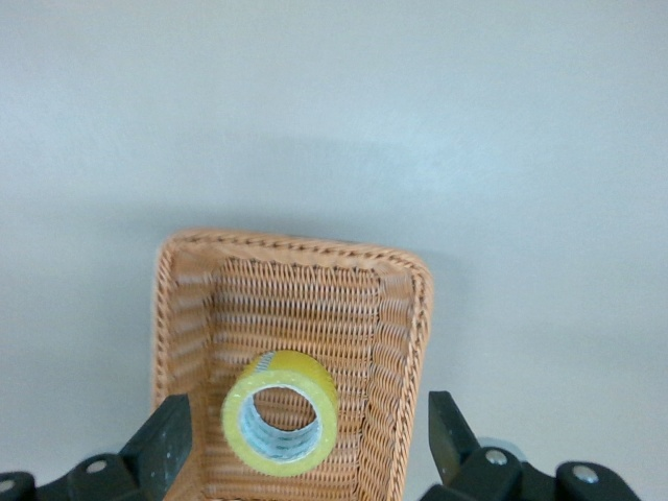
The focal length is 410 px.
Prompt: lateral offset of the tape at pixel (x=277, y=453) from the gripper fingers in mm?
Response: 47mm left

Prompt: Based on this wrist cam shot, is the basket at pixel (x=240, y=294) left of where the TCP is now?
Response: yes

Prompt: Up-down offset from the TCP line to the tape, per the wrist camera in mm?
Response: 169mm down

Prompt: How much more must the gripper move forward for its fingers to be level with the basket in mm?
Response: 251mm

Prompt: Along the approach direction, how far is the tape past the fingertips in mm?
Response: 221mm

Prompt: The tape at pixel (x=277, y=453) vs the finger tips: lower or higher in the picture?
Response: lower

